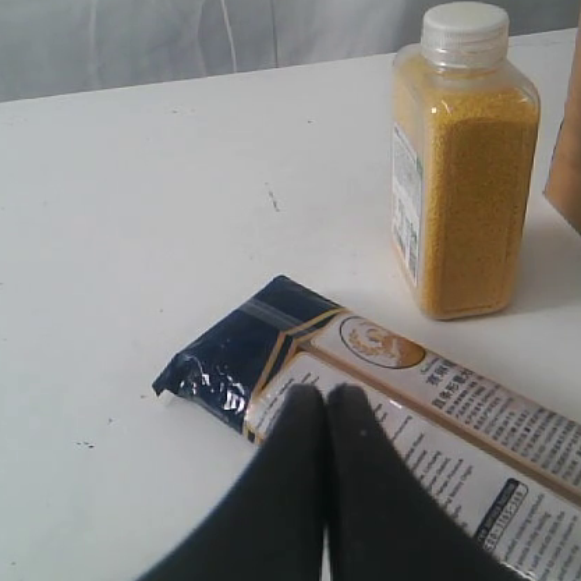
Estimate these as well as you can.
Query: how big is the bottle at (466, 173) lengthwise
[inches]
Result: 6.4 in
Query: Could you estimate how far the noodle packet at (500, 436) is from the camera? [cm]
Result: 27.2 cm
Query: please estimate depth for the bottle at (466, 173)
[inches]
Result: 12.6 in
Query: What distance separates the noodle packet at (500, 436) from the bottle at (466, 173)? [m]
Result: 0.120 m
